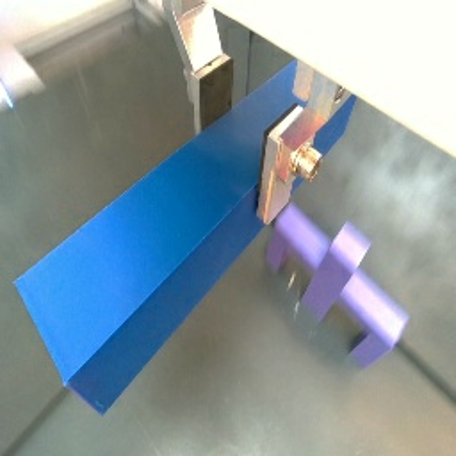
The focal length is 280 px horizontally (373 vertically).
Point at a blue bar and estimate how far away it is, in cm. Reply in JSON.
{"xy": [104, 301], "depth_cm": 10.8}
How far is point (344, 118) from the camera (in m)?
0.210
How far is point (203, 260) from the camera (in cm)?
13.5
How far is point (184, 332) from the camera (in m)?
0.334
